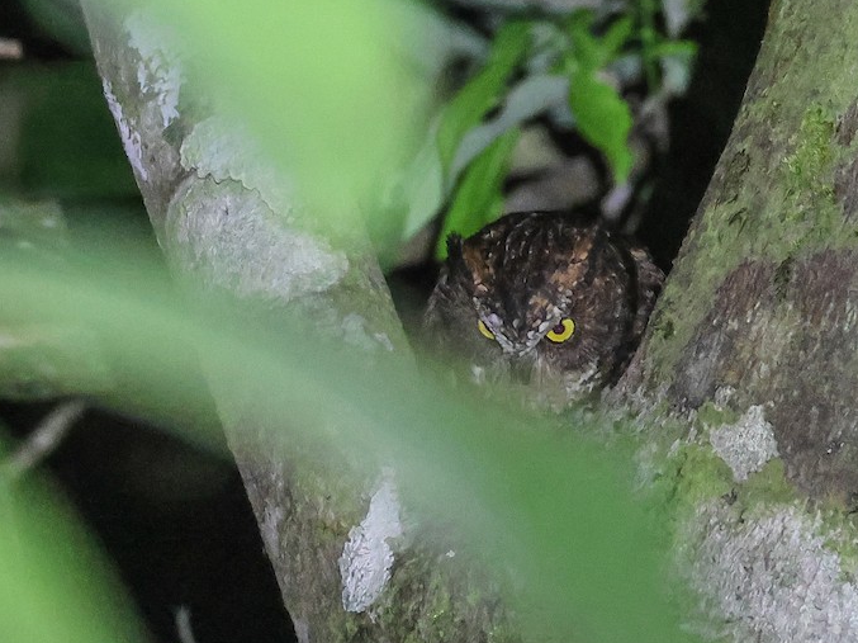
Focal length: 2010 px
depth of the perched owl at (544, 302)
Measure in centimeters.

75

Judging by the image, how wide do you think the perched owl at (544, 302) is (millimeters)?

84

